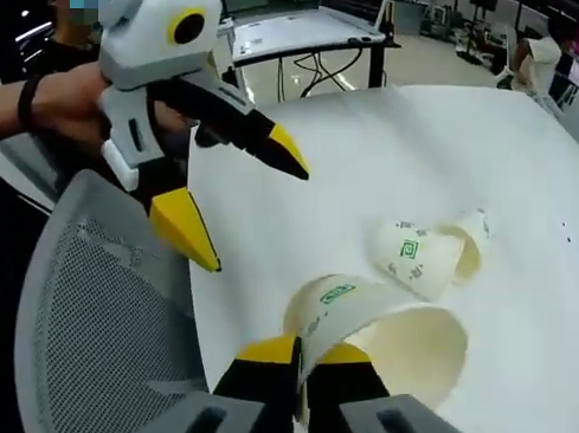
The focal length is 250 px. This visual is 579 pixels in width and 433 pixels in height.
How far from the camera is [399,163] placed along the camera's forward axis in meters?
0.35

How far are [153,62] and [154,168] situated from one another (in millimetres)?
69

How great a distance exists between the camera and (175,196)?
0.393ft

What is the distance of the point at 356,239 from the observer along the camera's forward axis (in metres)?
0.29

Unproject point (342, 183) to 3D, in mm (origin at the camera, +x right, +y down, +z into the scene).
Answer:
(74, -45, 339)

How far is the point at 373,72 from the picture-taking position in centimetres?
53.2

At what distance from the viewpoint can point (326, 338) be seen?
0.08 meters

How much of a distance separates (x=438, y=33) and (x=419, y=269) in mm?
5279

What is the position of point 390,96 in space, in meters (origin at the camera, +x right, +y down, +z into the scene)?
(0.226, -0.274, 0.485)

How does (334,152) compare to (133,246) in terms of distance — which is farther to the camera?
(334,152)

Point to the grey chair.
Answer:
(100, 314)

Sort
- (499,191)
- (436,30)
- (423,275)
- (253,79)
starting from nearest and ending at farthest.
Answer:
(423,275)
(499,191)
(253,79)
(436,30)

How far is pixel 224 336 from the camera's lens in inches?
9.21

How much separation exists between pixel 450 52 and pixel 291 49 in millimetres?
4180

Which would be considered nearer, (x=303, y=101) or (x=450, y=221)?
(x=450, y=221)

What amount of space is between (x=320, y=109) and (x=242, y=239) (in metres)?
0.31

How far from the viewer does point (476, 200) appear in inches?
11.80

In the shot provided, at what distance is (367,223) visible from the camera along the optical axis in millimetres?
298
